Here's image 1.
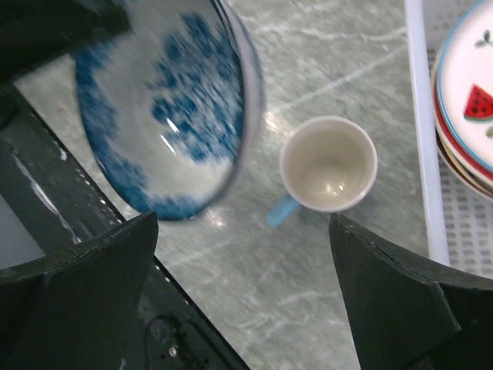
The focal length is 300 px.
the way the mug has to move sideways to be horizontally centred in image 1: left.
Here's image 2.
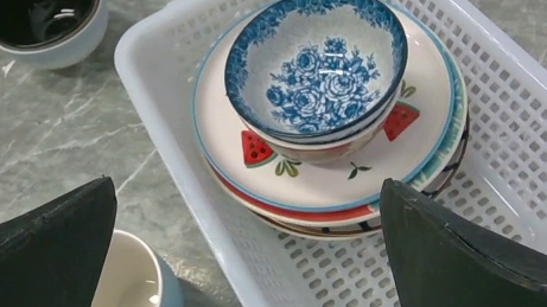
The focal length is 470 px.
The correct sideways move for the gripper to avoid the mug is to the right.
